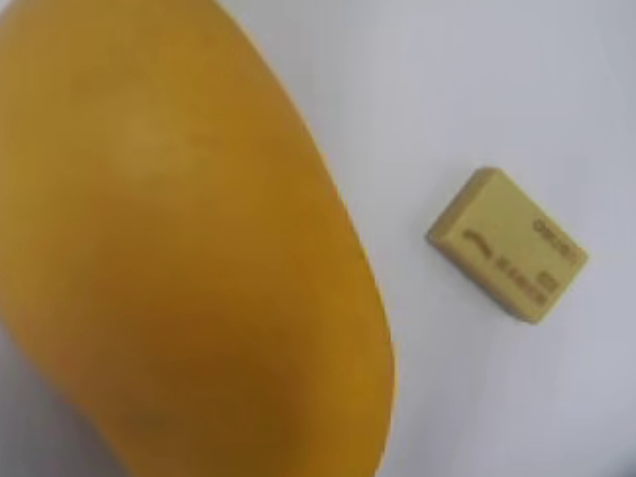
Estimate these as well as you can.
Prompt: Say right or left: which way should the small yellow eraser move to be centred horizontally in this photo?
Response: Left

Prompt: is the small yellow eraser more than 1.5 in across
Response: No

